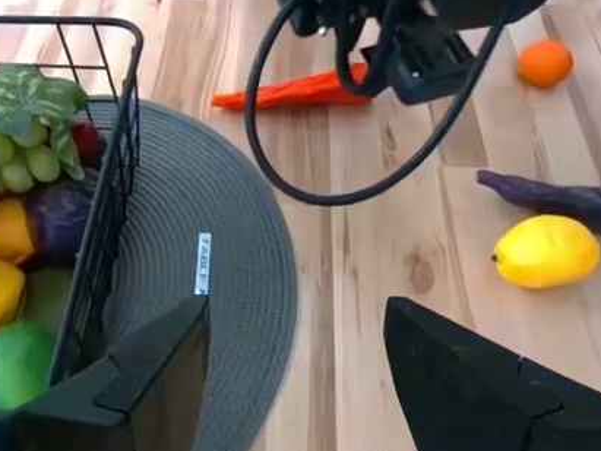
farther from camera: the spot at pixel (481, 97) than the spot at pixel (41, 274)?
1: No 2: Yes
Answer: 2
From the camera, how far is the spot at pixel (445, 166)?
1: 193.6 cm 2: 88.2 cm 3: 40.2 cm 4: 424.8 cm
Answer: 3
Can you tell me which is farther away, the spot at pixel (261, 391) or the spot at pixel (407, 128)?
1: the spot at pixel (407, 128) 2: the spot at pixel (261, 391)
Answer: 1
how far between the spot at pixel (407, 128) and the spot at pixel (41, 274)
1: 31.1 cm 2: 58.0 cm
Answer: 1
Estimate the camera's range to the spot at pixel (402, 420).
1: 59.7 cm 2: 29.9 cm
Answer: 2
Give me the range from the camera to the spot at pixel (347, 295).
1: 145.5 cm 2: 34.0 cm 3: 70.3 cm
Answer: 2
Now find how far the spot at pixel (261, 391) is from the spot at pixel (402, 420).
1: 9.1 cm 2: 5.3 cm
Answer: 1
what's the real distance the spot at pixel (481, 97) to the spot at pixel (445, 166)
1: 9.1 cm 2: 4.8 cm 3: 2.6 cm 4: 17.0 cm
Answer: 1
